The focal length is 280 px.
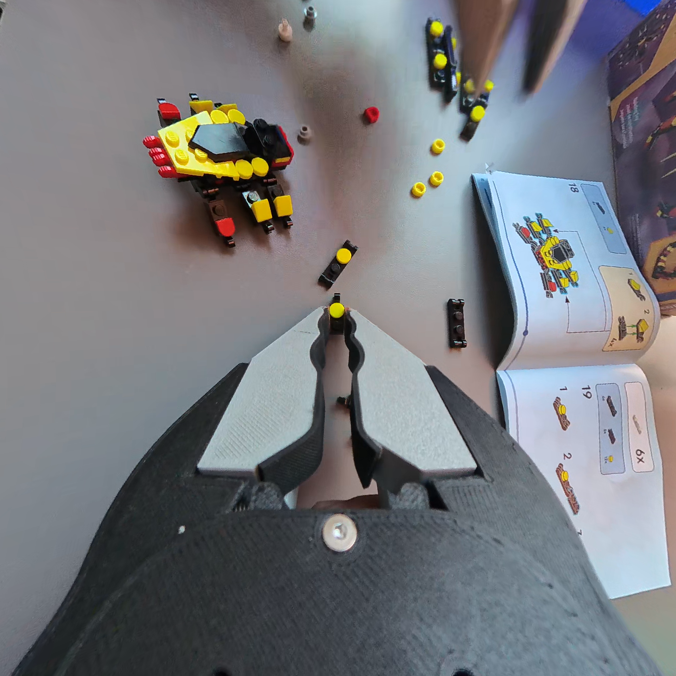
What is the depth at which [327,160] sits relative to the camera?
6.56 inches

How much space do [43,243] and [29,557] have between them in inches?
5.47

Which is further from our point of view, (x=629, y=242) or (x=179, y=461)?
(x=629, y=242)

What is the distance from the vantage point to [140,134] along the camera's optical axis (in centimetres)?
14.9

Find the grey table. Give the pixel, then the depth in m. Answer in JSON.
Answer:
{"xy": [91, 329], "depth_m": 0.134}

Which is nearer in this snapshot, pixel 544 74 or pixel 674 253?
pixel 544 74

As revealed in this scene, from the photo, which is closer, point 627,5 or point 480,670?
point 480,670

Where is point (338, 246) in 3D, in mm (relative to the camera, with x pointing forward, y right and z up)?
(162, 0, 52)

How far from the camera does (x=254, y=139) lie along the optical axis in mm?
134

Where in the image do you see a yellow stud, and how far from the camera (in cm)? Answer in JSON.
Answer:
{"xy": [336, 310], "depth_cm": 14.5}

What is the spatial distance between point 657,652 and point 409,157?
1.082ft

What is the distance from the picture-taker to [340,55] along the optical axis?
0.176 m

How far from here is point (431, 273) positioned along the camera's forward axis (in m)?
0.170

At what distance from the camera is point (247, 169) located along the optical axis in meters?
0.131

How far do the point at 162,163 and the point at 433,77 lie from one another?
18.1 cm

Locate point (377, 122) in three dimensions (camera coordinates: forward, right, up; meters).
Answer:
(0.176, 0.025, 0.134)

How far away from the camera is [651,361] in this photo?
19.1cm

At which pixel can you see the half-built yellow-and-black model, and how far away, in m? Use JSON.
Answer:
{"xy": [219, 153], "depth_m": 0.123}

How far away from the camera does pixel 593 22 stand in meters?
0.218

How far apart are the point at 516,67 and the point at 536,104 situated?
3.0 cm
